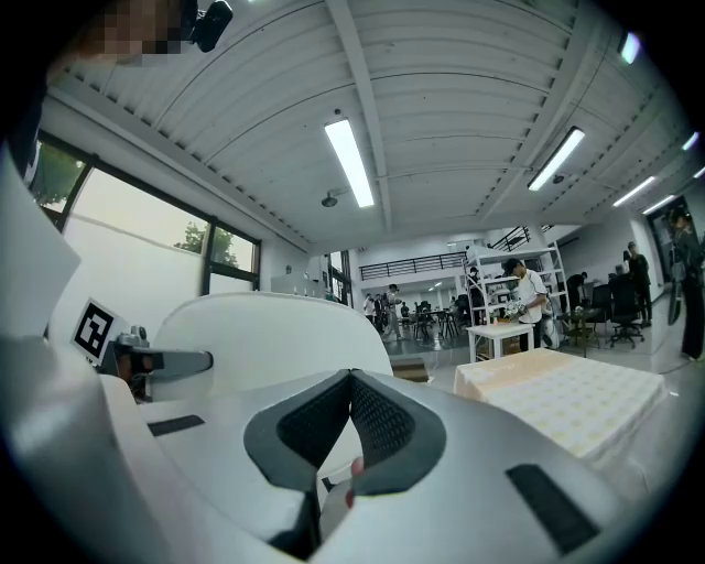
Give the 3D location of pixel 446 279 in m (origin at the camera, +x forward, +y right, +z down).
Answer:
(4.433, 2.684, -0.232)

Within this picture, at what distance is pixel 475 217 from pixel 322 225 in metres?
3.113

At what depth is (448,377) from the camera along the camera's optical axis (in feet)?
7.085

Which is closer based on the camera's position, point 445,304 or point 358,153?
point 358,153

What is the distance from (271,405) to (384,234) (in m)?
3.466

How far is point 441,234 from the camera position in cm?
315.4

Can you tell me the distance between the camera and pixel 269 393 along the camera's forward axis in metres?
0.068

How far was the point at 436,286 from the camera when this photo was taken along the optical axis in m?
4.485

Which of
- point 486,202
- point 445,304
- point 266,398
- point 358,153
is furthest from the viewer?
point 445,304

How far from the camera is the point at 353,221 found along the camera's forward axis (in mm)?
2946

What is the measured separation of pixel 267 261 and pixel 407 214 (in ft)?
8.384

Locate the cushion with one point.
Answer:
(264, 340)

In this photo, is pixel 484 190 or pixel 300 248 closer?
pixel 484 190

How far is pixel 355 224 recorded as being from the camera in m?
3.018

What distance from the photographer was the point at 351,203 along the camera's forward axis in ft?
7.893

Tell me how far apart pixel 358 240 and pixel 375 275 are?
5.085ft

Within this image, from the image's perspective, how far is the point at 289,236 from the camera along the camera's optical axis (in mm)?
2802

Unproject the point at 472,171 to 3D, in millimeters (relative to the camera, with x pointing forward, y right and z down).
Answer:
(1736, 1637, -1604)
